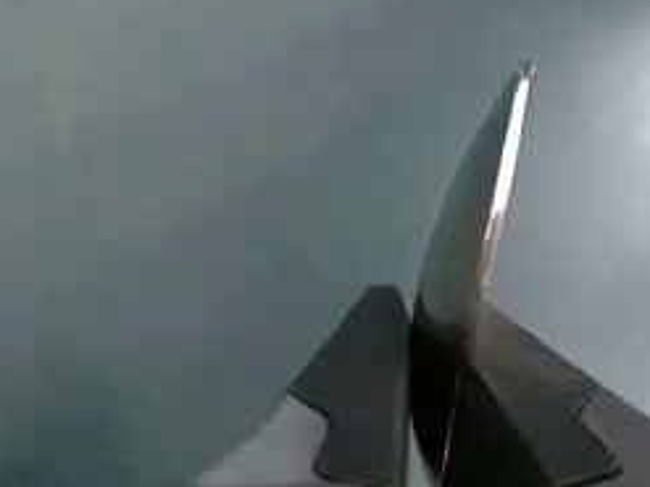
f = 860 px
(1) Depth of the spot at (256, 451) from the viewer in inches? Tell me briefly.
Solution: Estimated at 2.6 inches.
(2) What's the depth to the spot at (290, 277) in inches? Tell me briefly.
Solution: That's 7.1 inches.
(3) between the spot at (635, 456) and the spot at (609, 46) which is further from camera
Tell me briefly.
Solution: The spot at (609, 46), I'd say.
